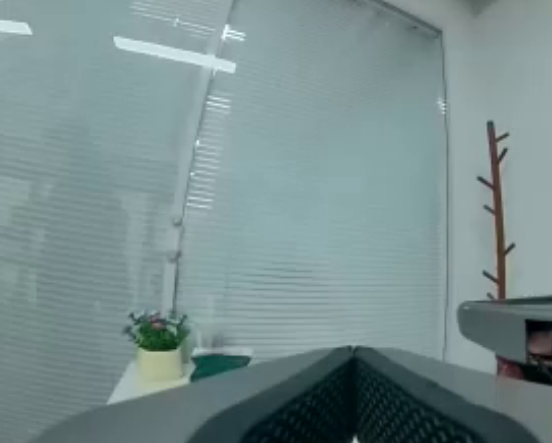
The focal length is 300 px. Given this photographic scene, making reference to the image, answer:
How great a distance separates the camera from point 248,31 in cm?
107.8

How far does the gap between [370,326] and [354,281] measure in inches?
7.55

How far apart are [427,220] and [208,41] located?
1137 mm

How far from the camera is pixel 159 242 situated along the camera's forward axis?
965 mm

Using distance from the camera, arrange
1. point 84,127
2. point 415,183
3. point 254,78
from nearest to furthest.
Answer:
point 84,127 → point 254,78 → point 415,183

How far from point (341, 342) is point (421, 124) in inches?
39.41

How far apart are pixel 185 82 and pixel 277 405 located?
1112mm

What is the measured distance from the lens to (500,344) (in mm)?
136

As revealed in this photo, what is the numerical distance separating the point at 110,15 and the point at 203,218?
80.6 cm

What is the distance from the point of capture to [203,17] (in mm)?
1030

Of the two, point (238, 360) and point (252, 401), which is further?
point (238, 360)

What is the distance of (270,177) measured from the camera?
3.510ft

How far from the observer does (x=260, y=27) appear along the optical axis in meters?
1.091

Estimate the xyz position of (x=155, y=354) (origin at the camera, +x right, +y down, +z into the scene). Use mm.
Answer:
(-326, 346, 795)

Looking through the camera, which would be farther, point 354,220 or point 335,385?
point 354,220

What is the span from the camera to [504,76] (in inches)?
46.05

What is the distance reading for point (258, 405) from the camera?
0.075m

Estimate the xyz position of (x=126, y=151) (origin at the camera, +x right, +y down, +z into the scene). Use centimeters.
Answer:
(-47.7, -21.1, 95.6)

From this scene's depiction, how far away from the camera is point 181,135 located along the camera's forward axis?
99.6cm

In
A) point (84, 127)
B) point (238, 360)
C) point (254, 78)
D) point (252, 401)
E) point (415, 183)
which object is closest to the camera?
point (252, 401)

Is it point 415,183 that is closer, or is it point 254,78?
point 254,78

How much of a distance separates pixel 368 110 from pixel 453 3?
1077 millimetres

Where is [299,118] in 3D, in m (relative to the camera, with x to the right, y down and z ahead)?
(0.077, -0.381, 1.106)
